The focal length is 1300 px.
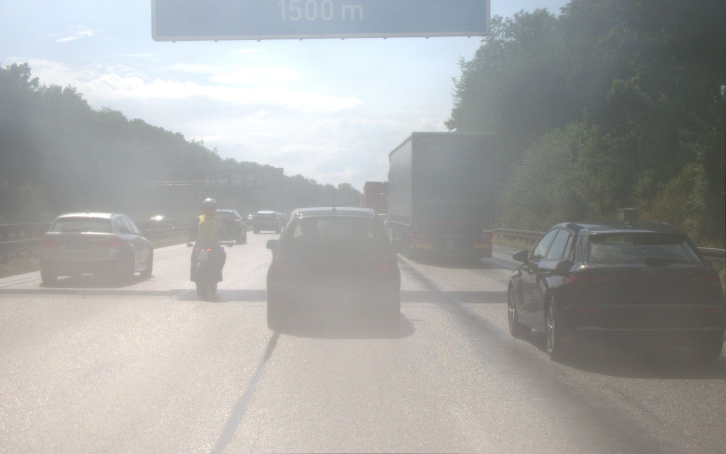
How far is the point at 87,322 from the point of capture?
695 inches

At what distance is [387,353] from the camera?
46.5 feet

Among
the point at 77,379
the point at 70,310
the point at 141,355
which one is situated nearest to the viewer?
the point at 77,379

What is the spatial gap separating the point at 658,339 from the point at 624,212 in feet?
152

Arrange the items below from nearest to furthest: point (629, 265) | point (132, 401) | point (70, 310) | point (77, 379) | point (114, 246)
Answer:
1. point (132, 401)
2. point (77, 379)
3. point (629, 265)
4. point (70, 310)
5. point (114, 246)

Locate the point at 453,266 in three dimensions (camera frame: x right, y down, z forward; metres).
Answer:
(2.83, 1.33, 39.36)

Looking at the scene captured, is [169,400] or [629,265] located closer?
[169,400]

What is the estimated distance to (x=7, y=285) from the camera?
25410mm

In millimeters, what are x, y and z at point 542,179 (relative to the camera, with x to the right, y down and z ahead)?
(10764, -2516, 76742)

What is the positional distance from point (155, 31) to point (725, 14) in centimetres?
1801

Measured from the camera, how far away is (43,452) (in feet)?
26.9

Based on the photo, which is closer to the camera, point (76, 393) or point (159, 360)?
point (76, 393)

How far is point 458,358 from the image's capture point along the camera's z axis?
13.7m

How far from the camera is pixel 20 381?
11.6 meters

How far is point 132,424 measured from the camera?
9280 mm

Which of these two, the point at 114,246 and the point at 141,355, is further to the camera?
the point at 114,246

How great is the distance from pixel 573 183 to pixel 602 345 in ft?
171

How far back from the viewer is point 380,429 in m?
9.28

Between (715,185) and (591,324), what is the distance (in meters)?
29.2

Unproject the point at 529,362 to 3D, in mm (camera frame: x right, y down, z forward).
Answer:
(1737, 1436, 13362)

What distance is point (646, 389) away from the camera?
465 inches

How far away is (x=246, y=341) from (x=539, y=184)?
205ft

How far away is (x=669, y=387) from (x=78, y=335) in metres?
7.60
